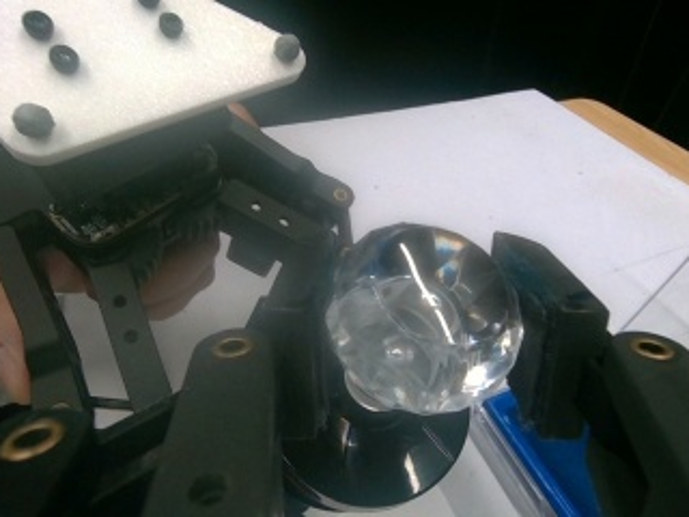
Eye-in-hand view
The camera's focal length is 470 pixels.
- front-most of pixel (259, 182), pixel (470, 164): pixel (259, 182)
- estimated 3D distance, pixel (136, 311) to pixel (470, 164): 347 mm
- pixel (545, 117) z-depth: 490 mm
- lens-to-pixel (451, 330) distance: 78 mm
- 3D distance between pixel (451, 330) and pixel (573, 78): 1516 mm
